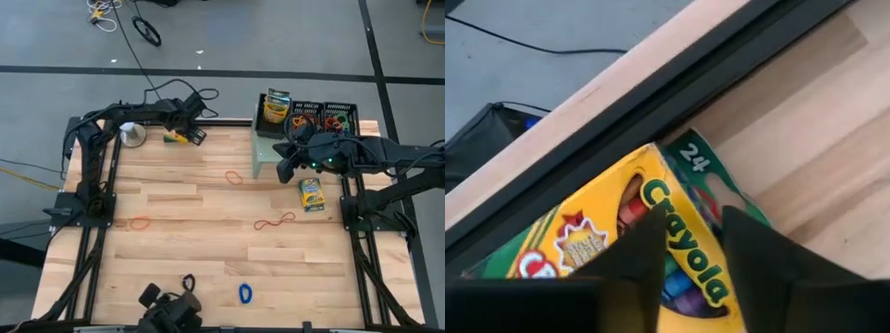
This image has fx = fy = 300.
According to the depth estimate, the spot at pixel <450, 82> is 1.013 meters from the camera.
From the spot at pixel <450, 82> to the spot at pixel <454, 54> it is 0.095 meters.
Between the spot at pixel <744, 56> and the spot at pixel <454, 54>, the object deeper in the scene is the spot at pixel <454, 54>.
